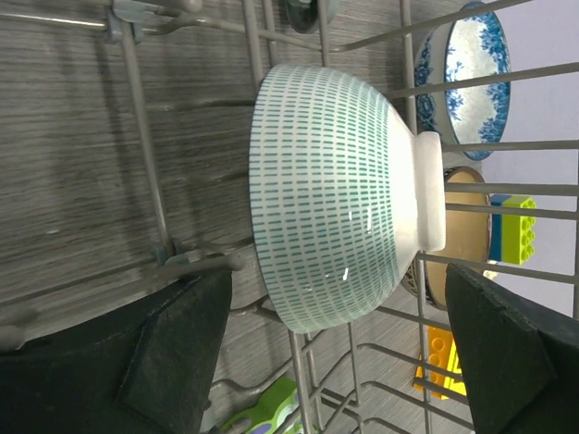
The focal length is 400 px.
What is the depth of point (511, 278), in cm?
50.5
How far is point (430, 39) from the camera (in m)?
0.284
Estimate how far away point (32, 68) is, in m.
0.152
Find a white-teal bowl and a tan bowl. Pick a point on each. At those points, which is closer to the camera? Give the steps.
White-teal bowl: at (348, 192), depth: about 12.6 cm
Tan bowl: at (467, 245), depth: about 35.0 cm
Depths: 12.6 < 35.0
Closer to the camera: white-teal bowl
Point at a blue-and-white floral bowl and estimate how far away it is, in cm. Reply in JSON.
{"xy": [462, 53], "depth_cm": 34.4}
